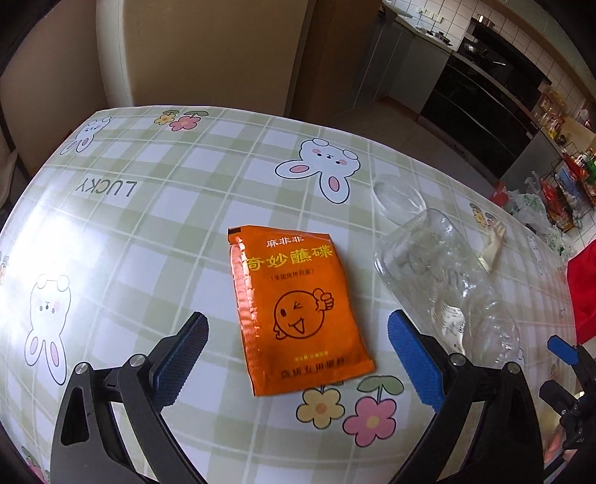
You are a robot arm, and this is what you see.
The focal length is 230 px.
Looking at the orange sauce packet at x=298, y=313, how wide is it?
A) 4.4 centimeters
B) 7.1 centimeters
B
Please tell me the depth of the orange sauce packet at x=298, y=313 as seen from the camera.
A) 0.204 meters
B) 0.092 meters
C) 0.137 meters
C
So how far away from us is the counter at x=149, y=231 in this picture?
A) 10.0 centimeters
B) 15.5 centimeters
B
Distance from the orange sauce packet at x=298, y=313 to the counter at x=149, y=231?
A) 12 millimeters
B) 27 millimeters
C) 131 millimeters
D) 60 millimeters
C
